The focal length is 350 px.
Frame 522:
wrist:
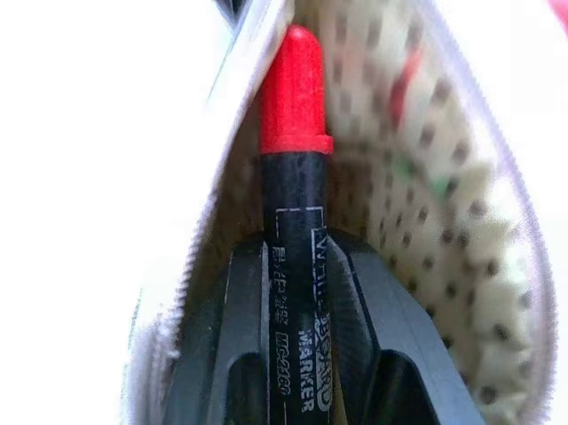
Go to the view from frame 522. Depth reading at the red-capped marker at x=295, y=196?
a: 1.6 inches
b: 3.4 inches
b
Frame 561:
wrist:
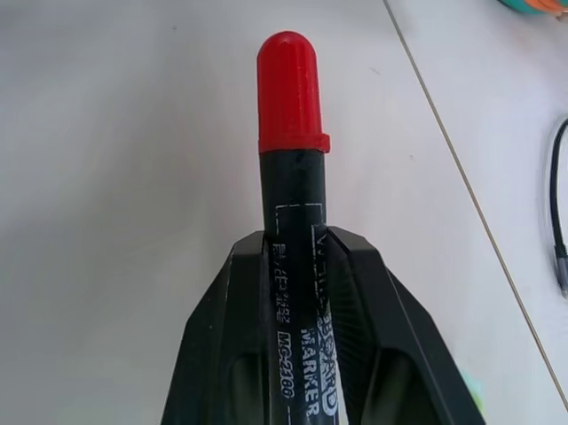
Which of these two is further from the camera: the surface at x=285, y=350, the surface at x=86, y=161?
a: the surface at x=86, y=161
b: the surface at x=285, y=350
a
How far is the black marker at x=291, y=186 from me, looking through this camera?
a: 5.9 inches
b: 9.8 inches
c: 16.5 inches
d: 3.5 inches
d
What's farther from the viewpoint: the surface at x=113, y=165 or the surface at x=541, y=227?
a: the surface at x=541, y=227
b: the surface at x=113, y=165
a
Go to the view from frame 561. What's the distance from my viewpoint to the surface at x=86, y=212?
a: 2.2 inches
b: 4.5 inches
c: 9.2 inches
b
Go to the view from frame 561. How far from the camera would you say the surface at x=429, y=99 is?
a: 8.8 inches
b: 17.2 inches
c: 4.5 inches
a
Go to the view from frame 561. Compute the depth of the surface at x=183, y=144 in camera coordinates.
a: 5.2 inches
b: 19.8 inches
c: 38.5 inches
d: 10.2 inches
a
